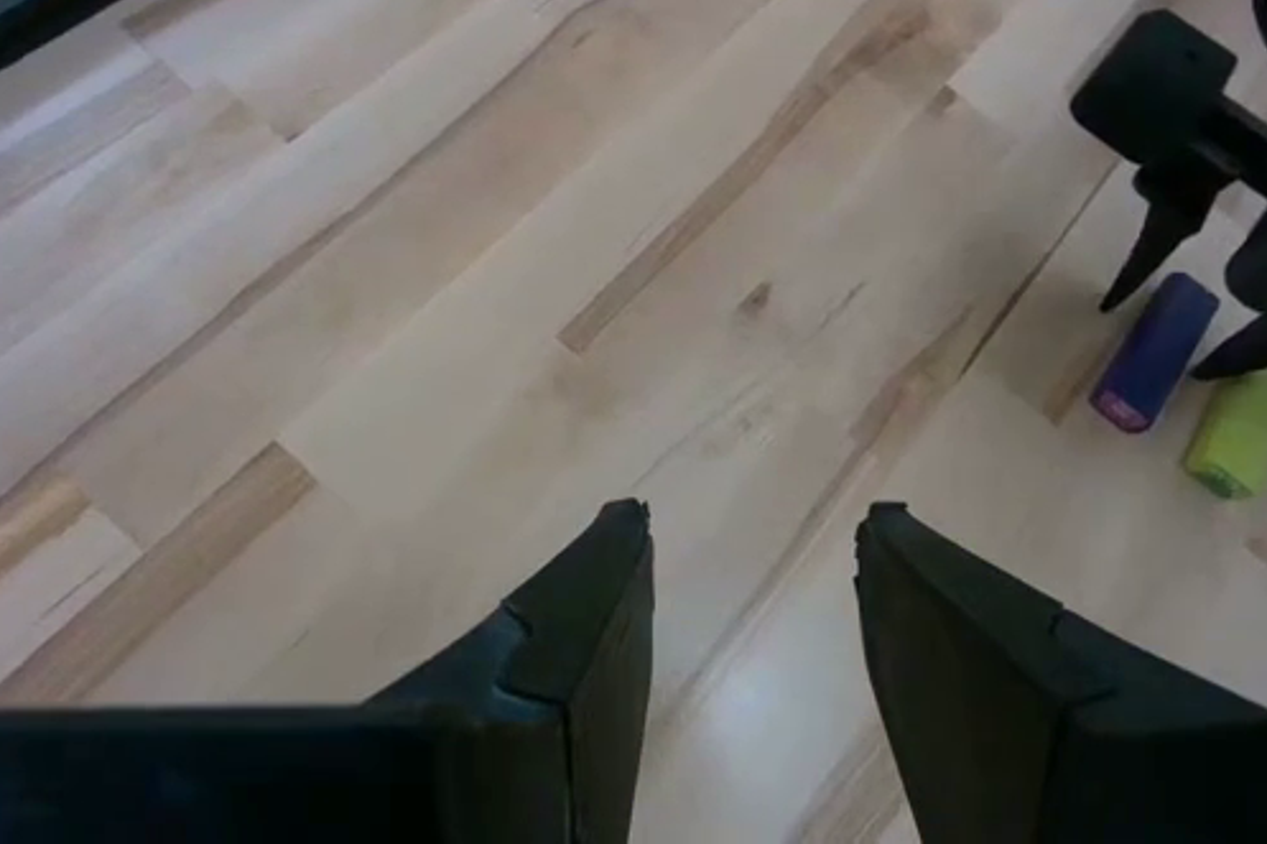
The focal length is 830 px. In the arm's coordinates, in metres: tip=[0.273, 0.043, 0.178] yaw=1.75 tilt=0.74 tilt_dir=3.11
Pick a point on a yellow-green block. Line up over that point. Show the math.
Yellow-green block: pixel (1232, 450)
Going straight down, the gripper lands at: (613, 646)
Offset right in the image ≈ 0.248 m
Offset up in the image ≈ 0.077 m
Image right, in the arm's axes = (cos(yaw), sin(yaw)) = (cos(1.75), sin(1.75)) = (-0.178, 0.984)
Image up, in the arm's axes = (-sin(yaw), cos(yaw)) = (-0.984, -0.178)
Move = offset right * image right + offset up * image up = 0.248 * (-0.178, 0.984) + 0.077 * (-0.984, -0.178) = (-0.120, 0.230) m
Target = tip + move = (0.273, 0.043) + (-0.120, 0.230) = (0.153, 0.273) m
Distance to move = sqrt((-0.120)^2 + 0.230^2) = 0.259 m
Lined up before the move (within 0.02 m)? 0.259 >= 0.02, so no
